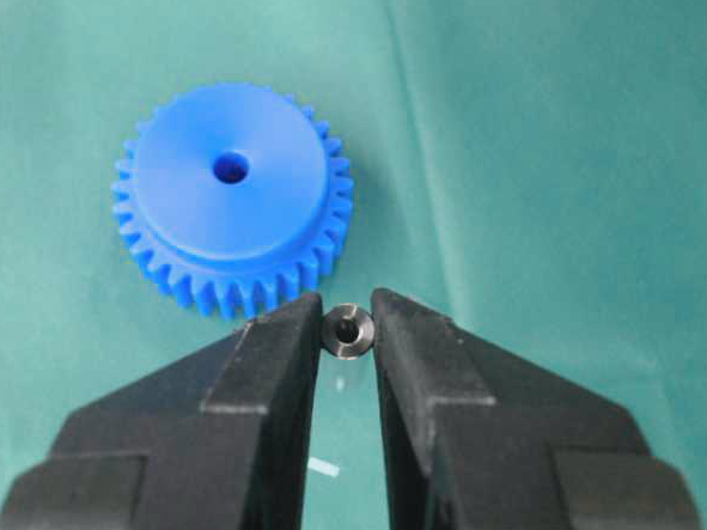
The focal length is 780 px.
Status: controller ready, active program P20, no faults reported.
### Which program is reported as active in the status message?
Program P20.

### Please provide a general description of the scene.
A blue gear with a central hole rests on a green, lightly creased surface. In the foreground, two dark gripper fingers reach in from the bottom of the image and hold a small round metallic part with a dark recess at its centre.

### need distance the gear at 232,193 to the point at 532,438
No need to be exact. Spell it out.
Two hundred twelve millimetres.

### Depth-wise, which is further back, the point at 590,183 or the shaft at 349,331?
The point at 590,183.

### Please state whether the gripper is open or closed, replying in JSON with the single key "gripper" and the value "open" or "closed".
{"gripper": "closed"}

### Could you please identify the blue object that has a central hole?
The blue object is a gear.

